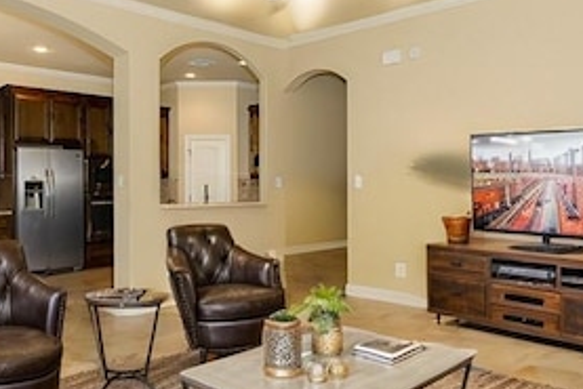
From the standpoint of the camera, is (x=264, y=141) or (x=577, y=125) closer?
(x=577, y=125)

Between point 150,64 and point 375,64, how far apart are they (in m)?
2.23

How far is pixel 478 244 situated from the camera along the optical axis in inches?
190

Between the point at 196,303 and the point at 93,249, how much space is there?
4.87 metres

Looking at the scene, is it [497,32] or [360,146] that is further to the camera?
[360,146]

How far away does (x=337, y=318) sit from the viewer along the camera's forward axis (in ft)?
8.64

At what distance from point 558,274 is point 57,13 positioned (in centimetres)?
439

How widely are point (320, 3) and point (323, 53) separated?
1.01 metres

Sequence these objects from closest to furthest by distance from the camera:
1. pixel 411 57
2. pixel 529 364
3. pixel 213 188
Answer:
pixel 529 364 < pixel 411 57 < pixel 213 188

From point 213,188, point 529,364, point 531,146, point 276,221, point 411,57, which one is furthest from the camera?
point 213,188

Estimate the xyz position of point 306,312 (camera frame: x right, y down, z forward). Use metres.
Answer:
(0.06, 0.52, 2.59)

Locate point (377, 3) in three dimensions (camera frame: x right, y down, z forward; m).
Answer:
(0.79, -1.77, 5.28)

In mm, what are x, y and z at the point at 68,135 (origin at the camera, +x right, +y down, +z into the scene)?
(-3119, -826, 7910)

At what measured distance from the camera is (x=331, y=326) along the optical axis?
257 cm

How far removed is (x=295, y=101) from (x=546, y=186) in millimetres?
4935

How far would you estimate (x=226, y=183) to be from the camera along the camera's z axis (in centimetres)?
920

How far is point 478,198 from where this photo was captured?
4.96 m

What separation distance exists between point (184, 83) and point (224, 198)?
1.95 metres

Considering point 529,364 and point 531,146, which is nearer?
point 529,364

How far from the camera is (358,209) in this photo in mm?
6083

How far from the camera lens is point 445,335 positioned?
461 cm

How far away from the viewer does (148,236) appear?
214 inches

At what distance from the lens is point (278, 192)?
6.53 meters
